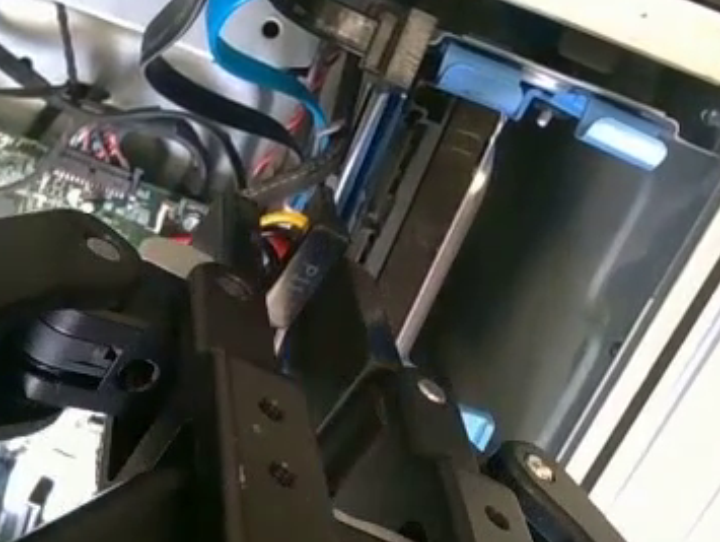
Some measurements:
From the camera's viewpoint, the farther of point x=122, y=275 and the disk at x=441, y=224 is the disk at x=441, y=224.
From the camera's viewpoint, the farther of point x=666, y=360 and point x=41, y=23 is point x=41, y=23.
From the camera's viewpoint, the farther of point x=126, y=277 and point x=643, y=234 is point x=643, y=234.
